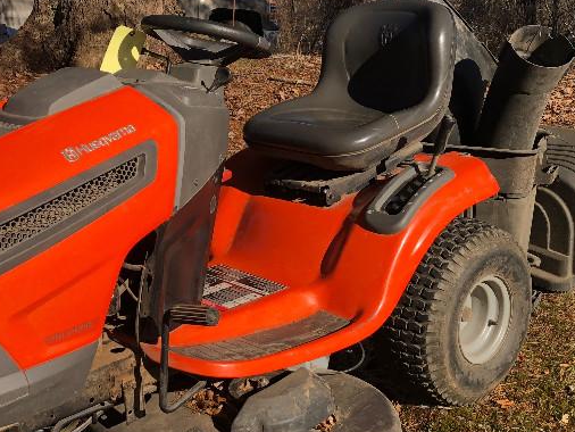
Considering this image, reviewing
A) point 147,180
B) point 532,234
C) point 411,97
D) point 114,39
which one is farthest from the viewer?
point 532,234

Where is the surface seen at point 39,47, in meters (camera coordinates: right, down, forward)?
(-2.33, -1.58, 7.98)

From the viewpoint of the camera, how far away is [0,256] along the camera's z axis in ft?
7.04

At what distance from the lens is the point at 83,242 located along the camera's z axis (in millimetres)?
2296

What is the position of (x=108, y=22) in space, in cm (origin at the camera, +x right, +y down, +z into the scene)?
(-163, -176, 775)

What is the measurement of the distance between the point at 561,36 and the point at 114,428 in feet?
8.74

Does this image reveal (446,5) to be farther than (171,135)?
Yes

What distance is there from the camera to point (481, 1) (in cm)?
1996

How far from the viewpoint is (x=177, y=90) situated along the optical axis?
8.58 feet

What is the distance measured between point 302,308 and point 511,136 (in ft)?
4.69

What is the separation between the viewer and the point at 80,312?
2.34m

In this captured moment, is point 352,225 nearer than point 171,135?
No

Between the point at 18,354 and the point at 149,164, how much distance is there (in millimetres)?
640

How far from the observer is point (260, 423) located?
2.72m

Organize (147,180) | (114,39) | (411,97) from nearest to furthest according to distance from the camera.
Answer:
(147,180), (114,39), (411,97)

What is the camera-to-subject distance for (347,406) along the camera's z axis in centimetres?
302

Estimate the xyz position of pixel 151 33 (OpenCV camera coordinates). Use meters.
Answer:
(-0.46, -0.62, 2.89)

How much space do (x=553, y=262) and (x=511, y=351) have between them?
2.70 ft

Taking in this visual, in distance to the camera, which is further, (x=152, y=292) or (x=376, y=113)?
(x=376, y=113)

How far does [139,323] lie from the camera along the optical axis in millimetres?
2554

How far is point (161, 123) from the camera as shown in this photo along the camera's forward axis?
249cm

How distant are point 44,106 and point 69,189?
1.07 feet

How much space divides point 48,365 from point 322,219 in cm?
135
